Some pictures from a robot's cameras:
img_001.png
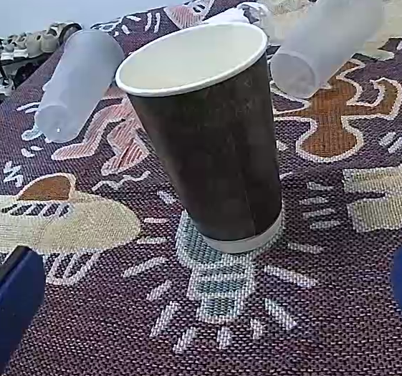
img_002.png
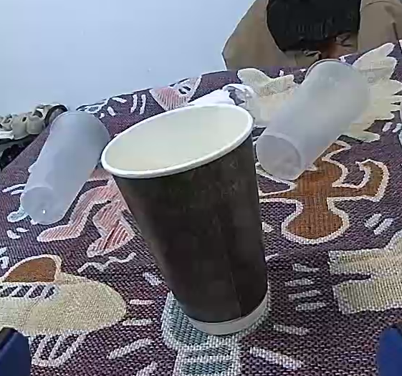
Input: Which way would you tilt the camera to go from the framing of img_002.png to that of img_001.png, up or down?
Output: Down.
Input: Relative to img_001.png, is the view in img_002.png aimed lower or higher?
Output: Higher.
